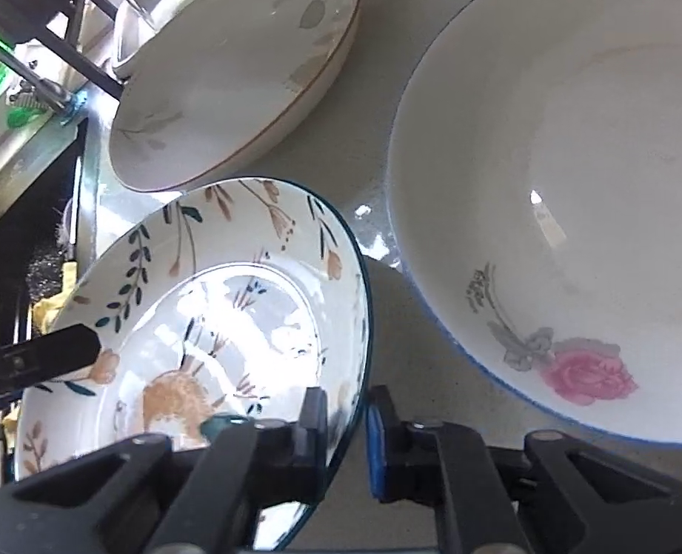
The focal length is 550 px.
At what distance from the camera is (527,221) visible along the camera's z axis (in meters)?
0.193

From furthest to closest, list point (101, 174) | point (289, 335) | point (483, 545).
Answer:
point (101, 174) → point (289, 335) → point (483, 545)

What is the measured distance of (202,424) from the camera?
19.5cm

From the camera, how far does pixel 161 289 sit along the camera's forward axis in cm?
22.7

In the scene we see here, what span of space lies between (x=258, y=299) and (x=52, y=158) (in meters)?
0.389

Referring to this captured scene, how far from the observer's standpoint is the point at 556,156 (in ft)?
0.650

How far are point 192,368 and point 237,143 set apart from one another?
0.156m

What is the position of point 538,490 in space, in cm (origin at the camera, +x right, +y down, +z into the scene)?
(3.1, 3.4, 7.7)

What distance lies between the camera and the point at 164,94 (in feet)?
1.164

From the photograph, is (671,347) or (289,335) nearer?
(671,347)

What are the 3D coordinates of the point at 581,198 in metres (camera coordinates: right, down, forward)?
(0.090, -0.029, 0.187)

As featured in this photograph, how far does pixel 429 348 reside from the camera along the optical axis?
203mm

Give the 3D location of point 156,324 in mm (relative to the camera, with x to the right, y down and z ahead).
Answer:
(-79, 20, 225)

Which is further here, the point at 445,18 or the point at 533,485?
the point at 445,18

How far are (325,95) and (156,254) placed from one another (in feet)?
0.437

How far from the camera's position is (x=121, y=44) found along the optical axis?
444 mm

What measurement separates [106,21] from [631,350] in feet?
1.969

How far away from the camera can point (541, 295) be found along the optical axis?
17.8 centimetres

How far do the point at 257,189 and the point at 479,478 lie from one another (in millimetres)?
144

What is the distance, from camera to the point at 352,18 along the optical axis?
256 mm

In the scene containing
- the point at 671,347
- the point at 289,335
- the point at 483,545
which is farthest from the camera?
the point at 289,335

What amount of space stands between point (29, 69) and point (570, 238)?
51.3cm

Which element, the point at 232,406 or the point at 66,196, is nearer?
the point at 232,406
